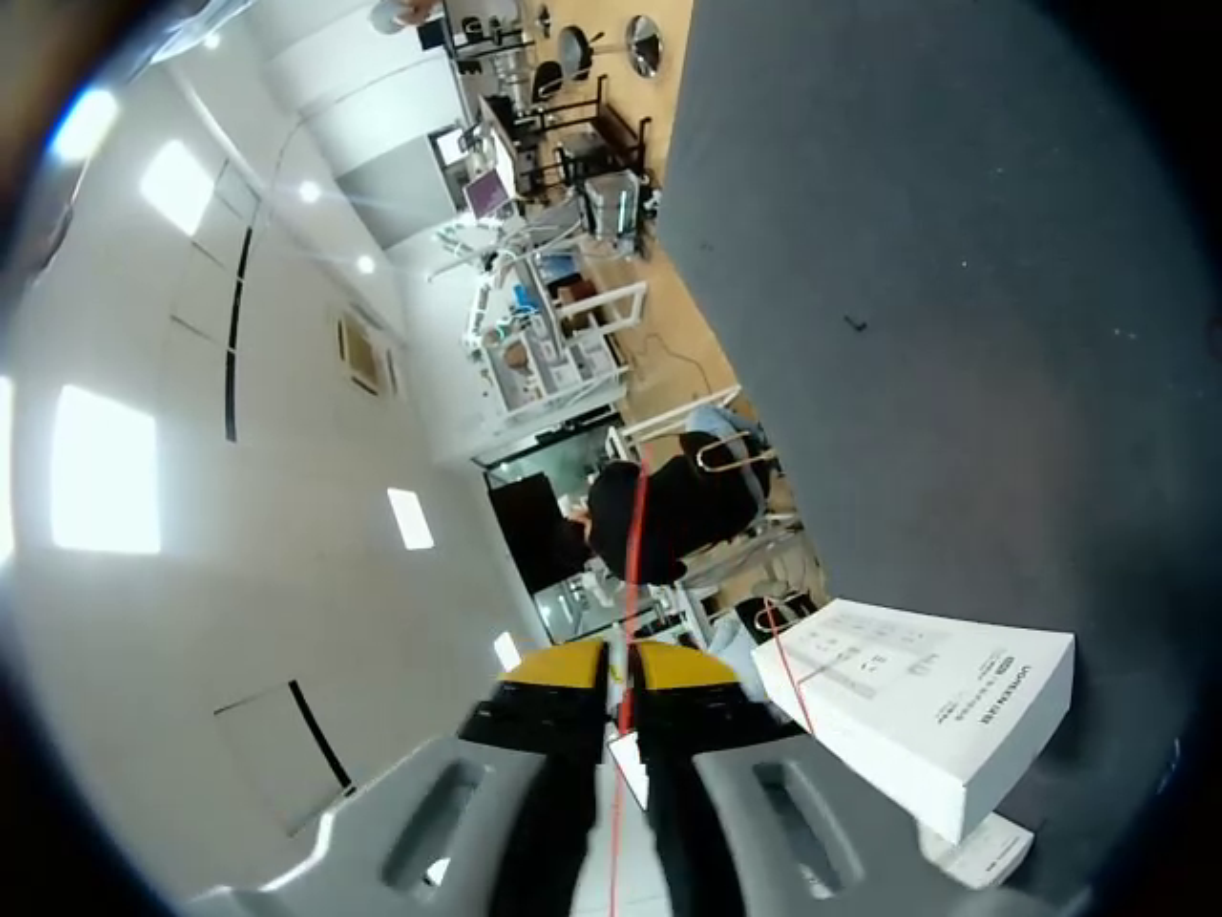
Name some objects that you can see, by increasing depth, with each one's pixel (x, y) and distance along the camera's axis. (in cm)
1. laptop: [485, 193], 170.2 cm
2. black monitor: [527, 512], 212.1 cm
3. ceiling light panel: [407, 511], 340.6 cm
4. ceiling light panel: [505, 646], 443.7 cm

